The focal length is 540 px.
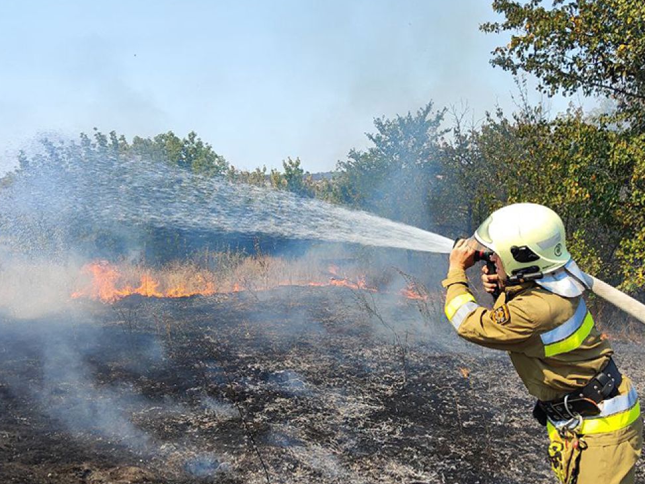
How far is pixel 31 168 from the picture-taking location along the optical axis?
49.7 ft

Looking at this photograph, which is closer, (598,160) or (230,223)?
(598,160)

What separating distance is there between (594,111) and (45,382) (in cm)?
1177

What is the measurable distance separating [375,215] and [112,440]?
11.3 metres

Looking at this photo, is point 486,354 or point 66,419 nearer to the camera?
point 66,419

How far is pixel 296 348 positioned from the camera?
803 centimetres

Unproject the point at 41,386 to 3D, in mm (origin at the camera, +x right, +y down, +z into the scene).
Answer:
(-3335, 1712, 6177)

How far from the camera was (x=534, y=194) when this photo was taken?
9.61m

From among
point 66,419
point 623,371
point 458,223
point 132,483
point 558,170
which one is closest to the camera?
point 132,483

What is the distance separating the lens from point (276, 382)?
21.4ft

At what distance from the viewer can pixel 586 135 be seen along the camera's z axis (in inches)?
331

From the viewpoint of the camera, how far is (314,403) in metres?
5.89

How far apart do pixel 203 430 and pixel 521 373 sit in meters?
3.25

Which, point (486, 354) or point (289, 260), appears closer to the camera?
point (486, 354)

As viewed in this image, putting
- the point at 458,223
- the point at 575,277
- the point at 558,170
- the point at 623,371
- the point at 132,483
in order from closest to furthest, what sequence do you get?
the point at 575,277 < the point at 132,483 < the point at 623,371 < the point at 558,170 < the point at 458,223

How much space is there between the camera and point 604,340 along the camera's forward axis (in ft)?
9.53

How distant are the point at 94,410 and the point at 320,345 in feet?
11.7

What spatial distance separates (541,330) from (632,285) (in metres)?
6.28

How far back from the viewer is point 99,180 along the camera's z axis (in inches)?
631

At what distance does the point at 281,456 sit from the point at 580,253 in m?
6.44

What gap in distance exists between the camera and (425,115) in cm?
1538

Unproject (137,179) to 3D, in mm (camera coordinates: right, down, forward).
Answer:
(-5845, -1961, 16827)

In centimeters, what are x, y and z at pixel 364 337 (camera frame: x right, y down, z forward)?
(67, 156, 871)
